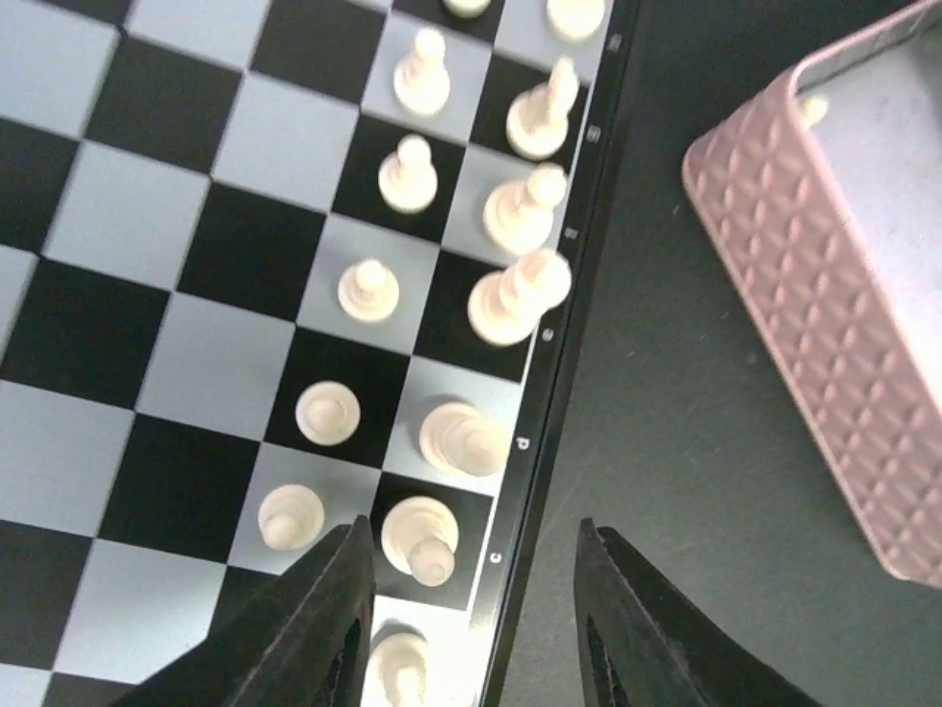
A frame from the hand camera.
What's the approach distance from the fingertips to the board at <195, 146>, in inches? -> 3.4 in
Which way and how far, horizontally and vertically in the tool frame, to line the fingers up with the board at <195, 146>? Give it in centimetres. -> left: 7.5 cm; up: 5.6 cm
